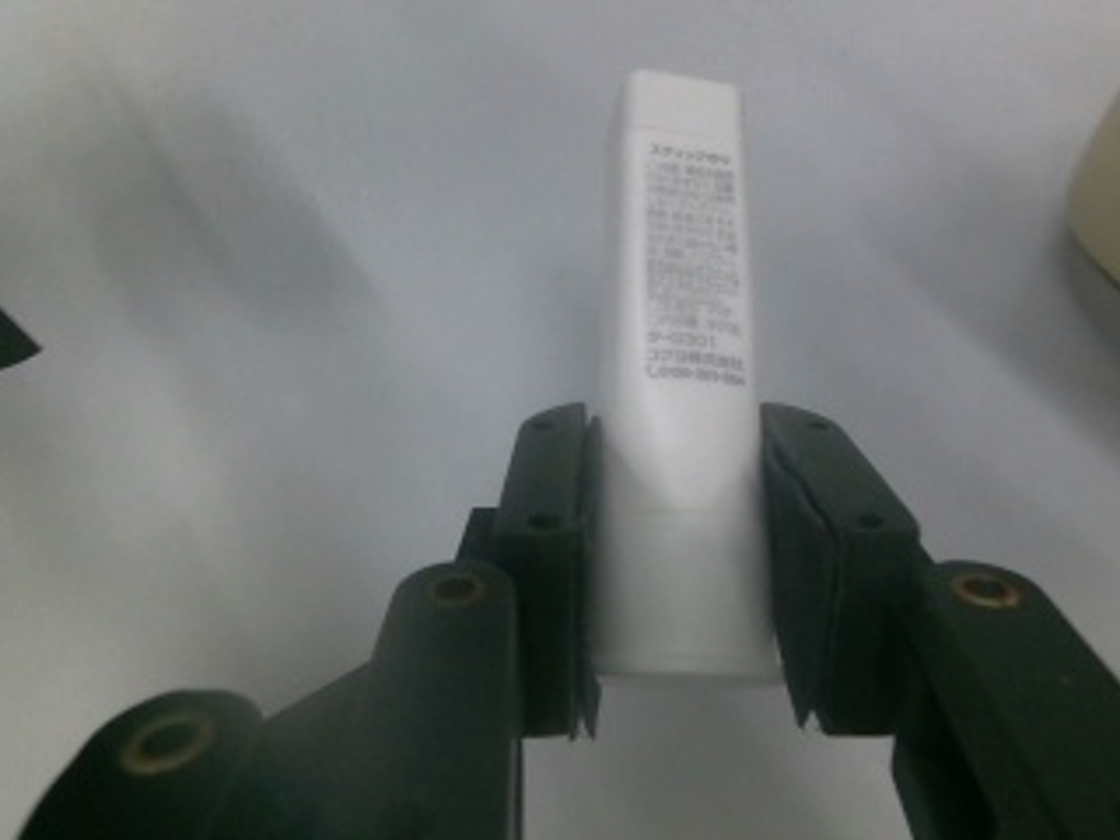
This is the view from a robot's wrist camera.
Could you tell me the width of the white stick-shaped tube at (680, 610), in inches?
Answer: 0.6 in
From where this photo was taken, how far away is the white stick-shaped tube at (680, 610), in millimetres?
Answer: 77 mm
